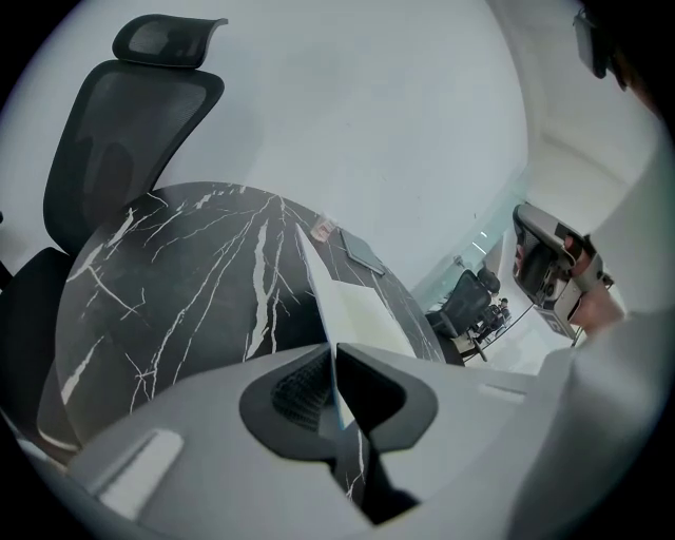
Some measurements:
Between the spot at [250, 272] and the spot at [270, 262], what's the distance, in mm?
Around 49 mm
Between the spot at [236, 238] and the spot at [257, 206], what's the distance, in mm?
Around 186 mm
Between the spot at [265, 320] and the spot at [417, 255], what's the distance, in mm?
Around 1250 mm
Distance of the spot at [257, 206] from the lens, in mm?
Around 390 mm
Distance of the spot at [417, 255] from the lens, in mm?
Around 1170 mm
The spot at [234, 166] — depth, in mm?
Around 457 mm
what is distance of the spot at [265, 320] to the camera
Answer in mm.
Around 177 mm
